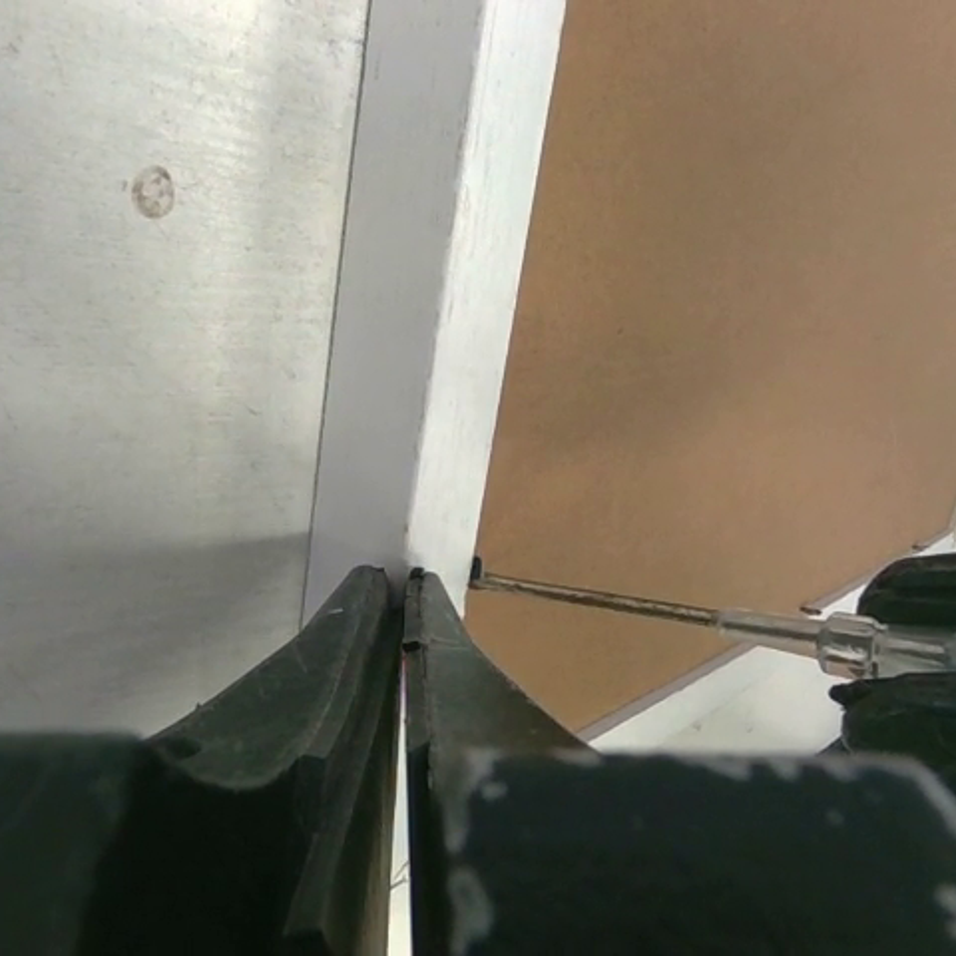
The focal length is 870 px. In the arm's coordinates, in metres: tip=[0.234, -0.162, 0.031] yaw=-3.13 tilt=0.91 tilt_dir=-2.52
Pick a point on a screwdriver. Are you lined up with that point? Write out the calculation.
Screwdriver: pixel (865, 648)
Spot straight below the gripper: (320, 546)
Error right in the image ≈ 0.030 m
Error up in the image ≈ 0.005 m, ignoring height (the point only appears below the landing spot because of the viewpoint)
Image right, in the arm's axes = (cos(yaw), sin(yaw)) = (cos(-3.13), sin(-3.13)) = (-1.000, -0.012)
Image up, in the arm's axes = (-sin(yaw), cos(yaw)) = (0.012, -1.000)
Move = error right · image right + error up · image up = 0.030 · (-1.000, -0.012) + 0.005 · (0.012, -1.000) = (-0.030, -0.005) m
Goal = tip + move = (0.234, -0.162) + (-0.030, -0.005) = (0.204, -0.167) m
Length of the move = √((-0.030)² + (-0.005)²) = 0.030 m
Lined up (within 0.02 m)? 0.030 ≥ 0.02, so no
